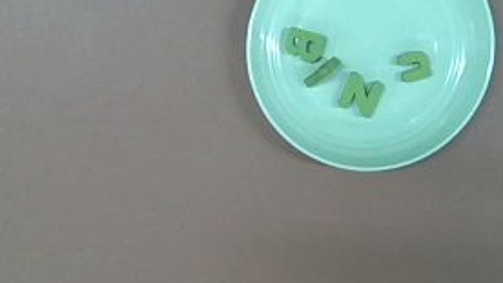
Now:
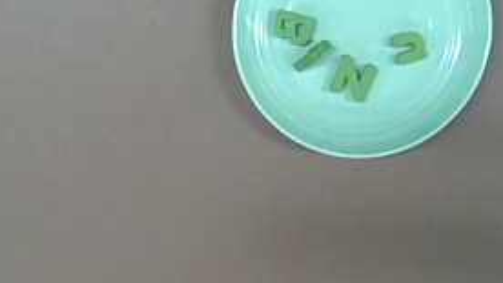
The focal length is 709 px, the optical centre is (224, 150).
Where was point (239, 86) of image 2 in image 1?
[252, 100]
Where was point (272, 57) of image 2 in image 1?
[283, 72]
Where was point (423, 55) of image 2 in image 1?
[428, 73]
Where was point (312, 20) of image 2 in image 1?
[323, 38]
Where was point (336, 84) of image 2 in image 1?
[344, 100]
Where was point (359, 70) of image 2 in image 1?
[367, 86]
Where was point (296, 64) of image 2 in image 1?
[306, 80]
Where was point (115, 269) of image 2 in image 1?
[127, 275]
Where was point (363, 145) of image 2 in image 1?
[370, 158]
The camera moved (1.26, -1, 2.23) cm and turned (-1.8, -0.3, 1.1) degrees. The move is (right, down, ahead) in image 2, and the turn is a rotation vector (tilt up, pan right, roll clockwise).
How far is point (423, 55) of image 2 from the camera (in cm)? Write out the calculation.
Match in image 1: (428, 73)
Lens distortion: small
With the camera's turn undone = (428, 73) rotated by (1.8, 0.3, -1.1) degrees = (431, 46)
Shift in y = 46 - 55 = -9 px, too small to triangulate
Depth: about 56.3 cm
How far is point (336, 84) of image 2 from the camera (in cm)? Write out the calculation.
Match in image 1: (344, 100)
Lens distortion: small
With the camera's turn undone = (344, 100) rotated by (1.8, 0.3, -1.1) degrees = (347, 75)
Shift in x = 347 - 336 = 11 px
Pixels from centre = 347 - 224 = 123 px
Depth = (focal length * move right - pixels from centre * move ahead) / shift = (709 * 1.26 - 123 * 2.23) / 11 = (893.34 - 274.29) / 11 = 619.05 / 11 = 56.3 cm
